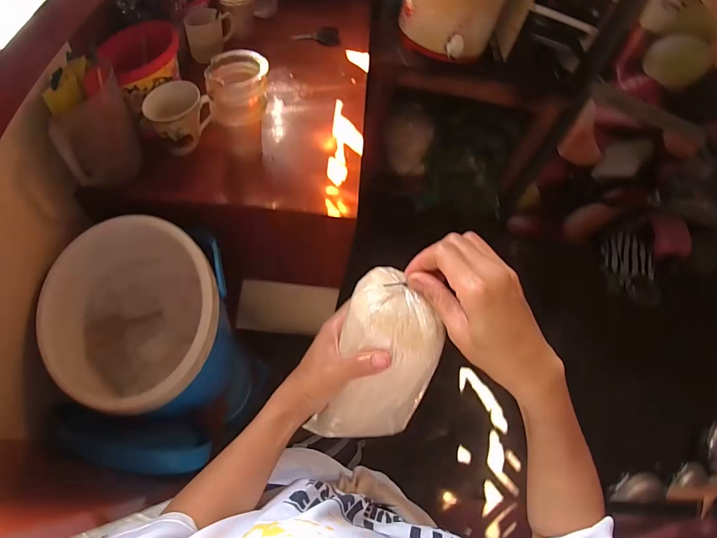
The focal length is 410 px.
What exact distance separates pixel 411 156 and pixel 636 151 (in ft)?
2.682

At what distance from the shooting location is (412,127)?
1338 millimetres

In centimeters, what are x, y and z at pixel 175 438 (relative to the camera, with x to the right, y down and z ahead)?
(-40.5, 37.6, 78.6)

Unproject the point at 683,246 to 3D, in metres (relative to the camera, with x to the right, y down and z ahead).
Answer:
(1.606, -0.125, 1.543)

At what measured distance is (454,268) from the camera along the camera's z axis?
0.288 metres

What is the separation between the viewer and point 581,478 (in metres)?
0.281

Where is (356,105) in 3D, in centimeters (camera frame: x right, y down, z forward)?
(-0.2, -32.8, 77.6)

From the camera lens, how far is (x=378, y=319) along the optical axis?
1.026 ft

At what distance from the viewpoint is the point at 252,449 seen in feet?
1.136

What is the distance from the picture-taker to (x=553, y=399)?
0.922 ft

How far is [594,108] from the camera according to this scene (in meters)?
0.986

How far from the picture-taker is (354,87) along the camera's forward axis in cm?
79.8

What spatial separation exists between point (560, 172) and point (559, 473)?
1.245 m

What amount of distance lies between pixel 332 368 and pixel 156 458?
61.1cm

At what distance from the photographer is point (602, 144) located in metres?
1.105

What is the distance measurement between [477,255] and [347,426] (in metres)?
0.217

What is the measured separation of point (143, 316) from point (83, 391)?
19.3 centimetres
